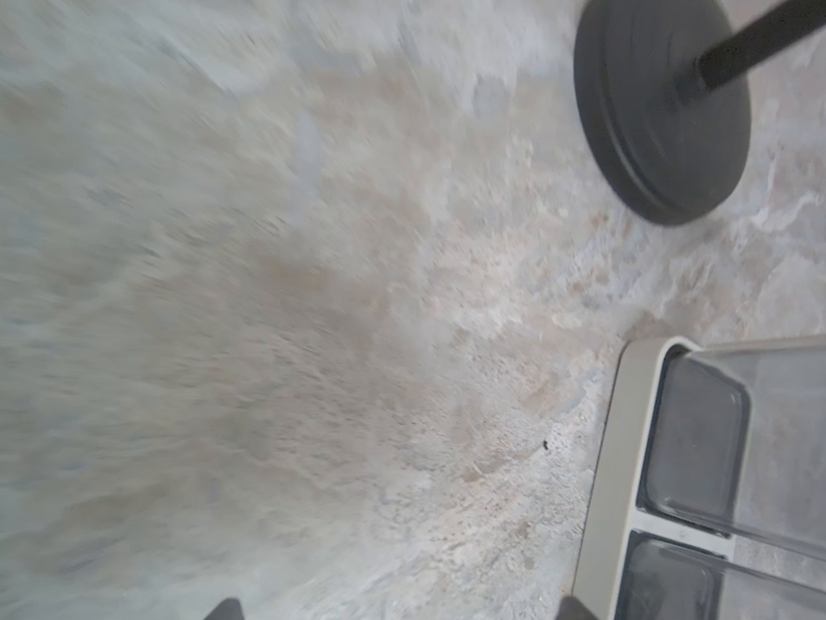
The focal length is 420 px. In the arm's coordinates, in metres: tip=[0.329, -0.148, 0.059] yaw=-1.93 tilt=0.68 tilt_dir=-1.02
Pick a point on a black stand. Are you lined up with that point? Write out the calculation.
Black stand: at (665, 64)
Going straight down, the gripper lands at: (343, 548)
Offset right in the image ~ 0.138 m
Offset up in the image ~ 0.180 m
Image right, in the arm's axes = (cos(yaw), sin(yaw)) = (cos(-1.93), sin(-1.93)) = (-0.352, -0.936)
Image up, in the arm's axes = (-sin(yaw), cos(yaw)) = (0.936, -0.352)
Move = offset right * image right + offset up * image up = 0.138 * (-0.352, -0.936) + 0.180 * (0.936, -0.352) = (0.120, -0.193) m
Target = tip + move = (0.329, -0.148) + (0.120, -0.193) = (0.449, -0.341) m
Distance to move = sqrt(0.120**2 + (-0.193)**2) = 0.227 m
Lined up (within 0.02 m)? 0.227 >= 0.02, so no
